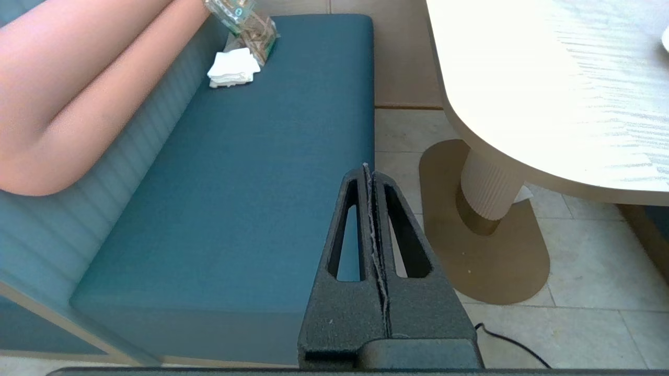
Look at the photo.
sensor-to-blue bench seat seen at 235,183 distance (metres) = 0.75
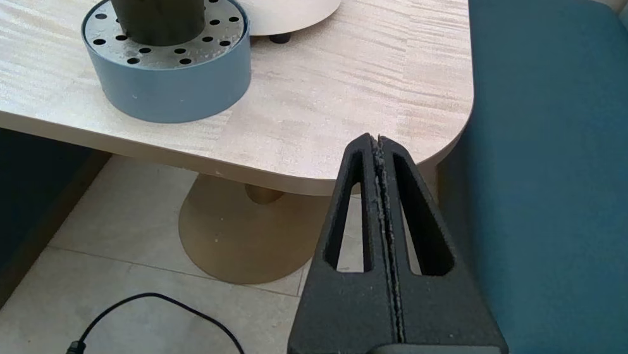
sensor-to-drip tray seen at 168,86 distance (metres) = 0.29
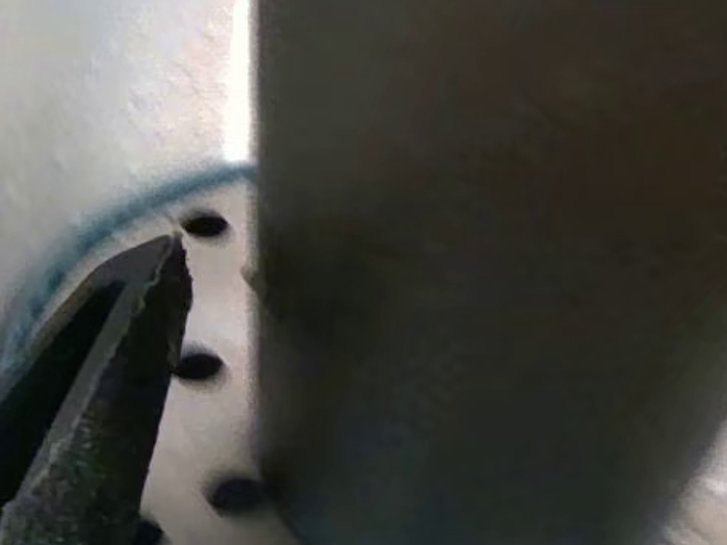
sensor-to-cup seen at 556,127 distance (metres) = 0.10
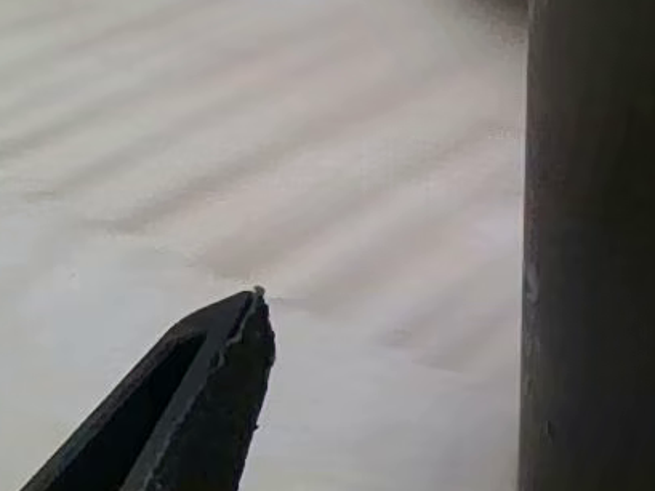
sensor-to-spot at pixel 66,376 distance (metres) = 0.21
